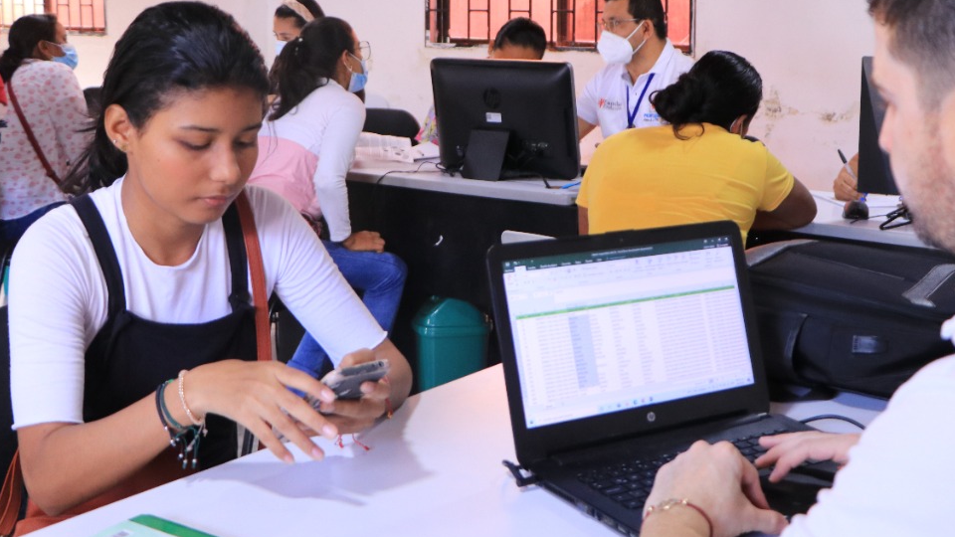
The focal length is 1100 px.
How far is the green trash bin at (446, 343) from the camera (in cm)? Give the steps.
Endpoints: (434, 296), (434, 387)
Real span ~ 28.8 cm
Span in pixels = 387 - 296 = 91 px
Distance from the camera = focal length * real span / span in pixels = 1100 * 28.8 / 91 = 348.1 cm
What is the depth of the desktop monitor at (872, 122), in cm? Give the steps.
Endpoints: (871, 57), (870, 193)
Real span ~ 34.1 cm
Span in pixels = sqrt((871 - 870)**2 + (193 - 57)**2) = 136 px
Distance from the camera = focal length * real span / span in pixels = 1100 * 34.1 / 136 = 275.8 cm
